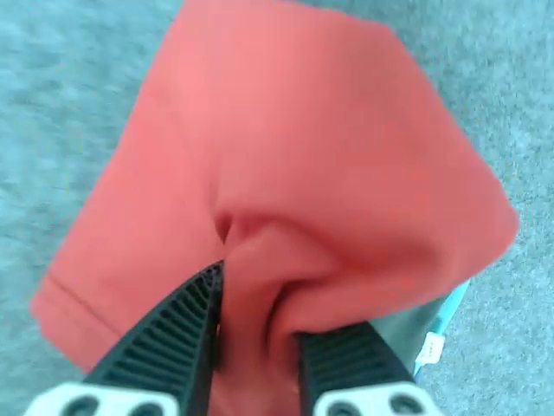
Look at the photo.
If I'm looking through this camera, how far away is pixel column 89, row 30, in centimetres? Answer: 20.6 centimetres
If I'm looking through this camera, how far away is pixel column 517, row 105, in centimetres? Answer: 26.7 centimetres
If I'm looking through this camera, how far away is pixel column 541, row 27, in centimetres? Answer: 26.5 centimetres
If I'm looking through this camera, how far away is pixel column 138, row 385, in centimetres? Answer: 7.9 centimetres
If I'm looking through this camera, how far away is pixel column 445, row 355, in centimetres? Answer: 28.1 centimetres
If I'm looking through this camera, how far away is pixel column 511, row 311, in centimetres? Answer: 28.8 centimetres
